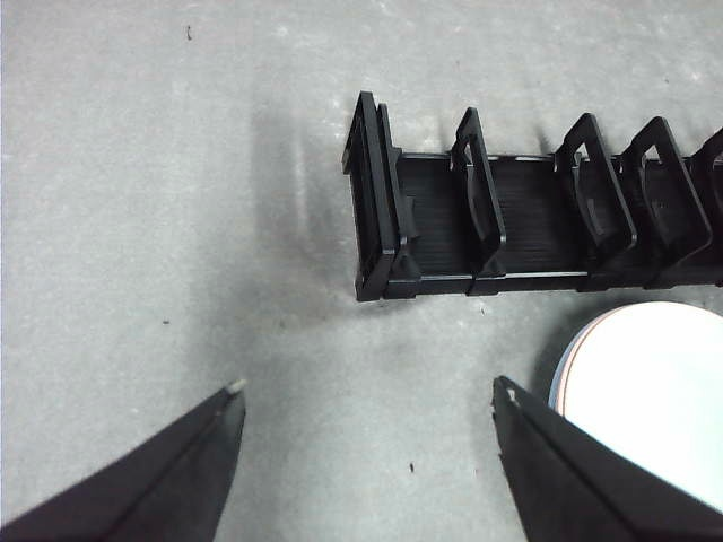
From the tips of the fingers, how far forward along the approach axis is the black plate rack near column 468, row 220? 0.274 m.
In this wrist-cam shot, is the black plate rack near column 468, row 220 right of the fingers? Yep.
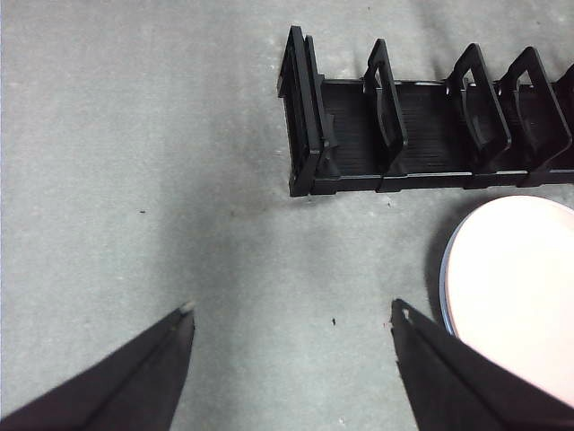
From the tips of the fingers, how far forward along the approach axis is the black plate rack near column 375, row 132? 0.298 m.
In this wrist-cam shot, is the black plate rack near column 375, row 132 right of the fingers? Yep.
